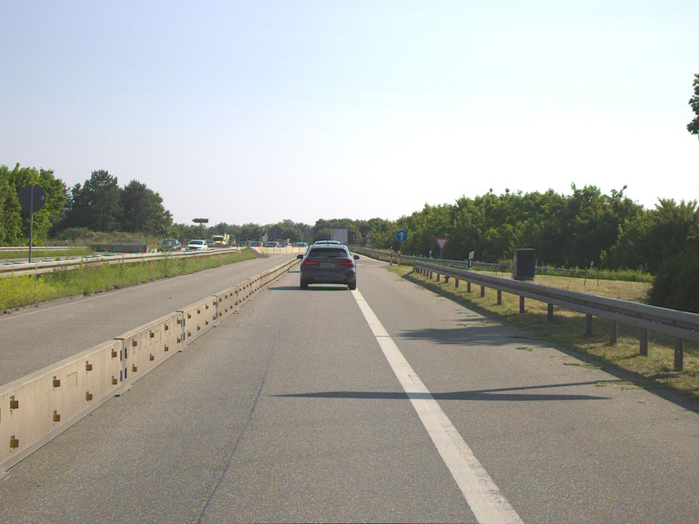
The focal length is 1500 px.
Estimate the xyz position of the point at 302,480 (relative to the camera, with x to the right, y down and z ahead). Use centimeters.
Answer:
(-31, 142, 980)

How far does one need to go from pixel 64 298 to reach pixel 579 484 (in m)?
27.6

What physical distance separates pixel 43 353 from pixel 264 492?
11.6 m

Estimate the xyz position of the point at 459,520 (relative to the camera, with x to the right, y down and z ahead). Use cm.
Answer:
(62, 146, 849)

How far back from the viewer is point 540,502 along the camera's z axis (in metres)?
9.09

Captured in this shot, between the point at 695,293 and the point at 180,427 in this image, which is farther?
the point at 695,293

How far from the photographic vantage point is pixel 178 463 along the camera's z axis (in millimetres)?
10631

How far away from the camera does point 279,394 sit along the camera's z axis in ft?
50.3

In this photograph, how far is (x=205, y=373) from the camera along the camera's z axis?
17789 millimetres

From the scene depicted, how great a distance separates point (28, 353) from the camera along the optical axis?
2055 centimetres

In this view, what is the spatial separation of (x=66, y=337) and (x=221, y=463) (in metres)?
13.7

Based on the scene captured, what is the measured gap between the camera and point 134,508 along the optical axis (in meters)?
8.71

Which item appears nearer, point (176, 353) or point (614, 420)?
point (614, 420)

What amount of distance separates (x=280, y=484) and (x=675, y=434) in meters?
4.09

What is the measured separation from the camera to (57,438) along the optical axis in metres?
11.0

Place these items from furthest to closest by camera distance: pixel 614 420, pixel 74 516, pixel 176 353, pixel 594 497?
pixel 176 353, pixel 614 420, pixel 594 497, pixel 74 516

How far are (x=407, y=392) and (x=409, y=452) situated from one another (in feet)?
14.8

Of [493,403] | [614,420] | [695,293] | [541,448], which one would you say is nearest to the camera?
[541,448]

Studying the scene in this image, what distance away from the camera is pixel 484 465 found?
10.6m

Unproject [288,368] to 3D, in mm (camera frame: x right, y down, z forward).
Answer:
(-758, 1318, 18615)

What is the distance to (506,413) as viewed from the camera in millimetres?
13793

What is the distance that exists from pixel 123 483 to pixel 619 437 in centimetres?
444

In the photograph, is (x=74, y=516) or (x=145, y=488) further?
(x=145, y=488)
